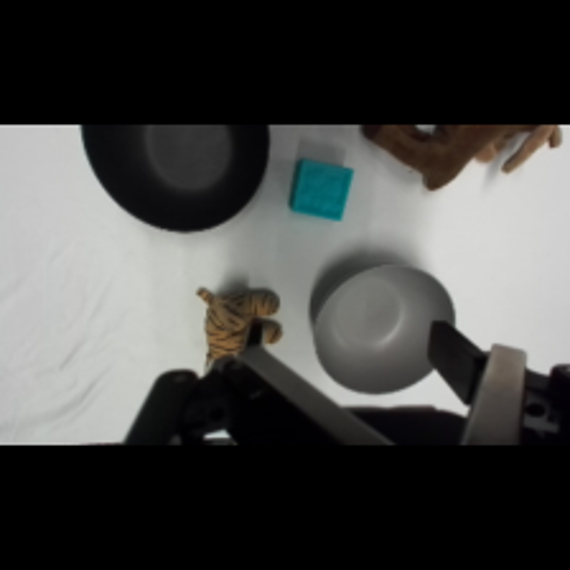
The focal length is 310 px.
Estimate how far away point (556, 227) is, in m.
0.414
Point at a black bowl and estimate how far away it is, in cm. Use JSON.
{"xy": [169, 176], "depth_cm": 35.6}
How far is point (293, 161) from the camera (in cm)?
36.3
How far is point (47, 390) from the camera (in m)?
0.433
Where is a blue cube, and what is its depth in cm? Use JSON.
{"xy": [321, 192], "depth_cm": 33.2}
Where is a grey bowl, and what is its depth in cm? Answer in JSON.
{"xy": [372, 334], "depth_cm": 43.8}
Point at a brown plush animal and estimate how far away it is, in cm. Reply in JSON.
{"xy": [441, 156], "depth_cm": 33.5}
